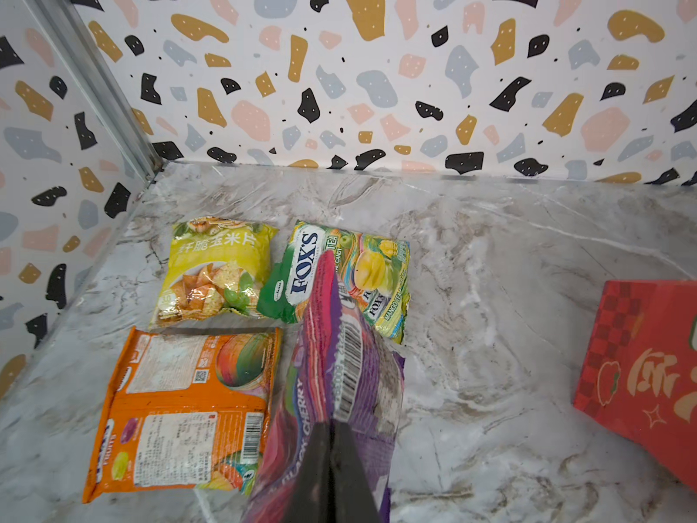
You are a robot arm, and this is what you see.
### I'd like the distance from the camera to the yellow packet at pixel (x=218, y=266). A rough figure will do. Write numbers in words.
twelve inches

### How far off is the paper bag at pixel (x=682, y=377) from whoever took this picture? A rough figure will do. Write numbers in words.
seven inches

### For the orange packet at pixel (x=185, y=407) and the point at (x=584, y=182), whose distance to the camera is larger?
the point at (x=584, y=182)

### Calculate the distance from the yellow packet at pixel (x=218, y=266) to the orange packet at pixel (x=185, y=407). A rough figure will do. Write numbers in words.
five inches

### Range to the point at (x=370, y=300)? A rough figure will do. Write numbers in words.
twelve inches

### What is the distance between the camera and the point at (x=97, y=324)? A rough figure will do. Write numbers in words.
twelve inches

